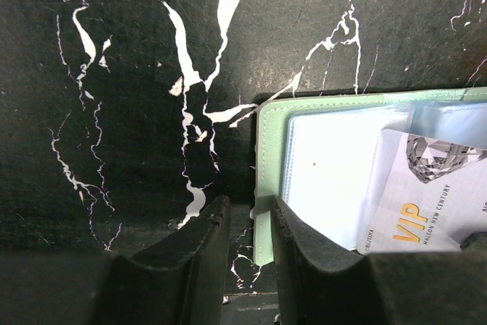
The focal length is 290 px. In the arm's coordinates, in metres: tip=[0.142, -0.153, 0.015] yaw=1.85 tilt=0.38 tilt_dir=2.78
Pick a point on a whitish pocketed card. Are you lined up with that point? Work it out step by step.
Whitish pocketed card: at (453, 181)
Where the gripper would land: (248, 197)
Gap right in the image ≈ 0.085 m
Gap up in the image ≈ 0.021 m
Image right, in the arm's axes = (cos(yaw), sin(yaw)) = (cos(1.85), sin(1.85)) = (-0.276, 0.961)
Image up, in the arm's axes = (-sin(yaw), cos(yaw)) = (-0.961, -0.276)
Move = gap right × image right + gap up × image up = 0.085 × (-0.276, 0.961) + 0.021 × (-0.961, -0.276) = (-0.044, 0.076) m
New position = tip + move = (0.142, -0.153) + (-0.044, 0.076) = (0.098, -0.077) m
Distance to move = √((-0.044)² + 0.076²) = 0.088 m
Lined up (within 0.02 m)? 0.088 ≥ 0.02, so no
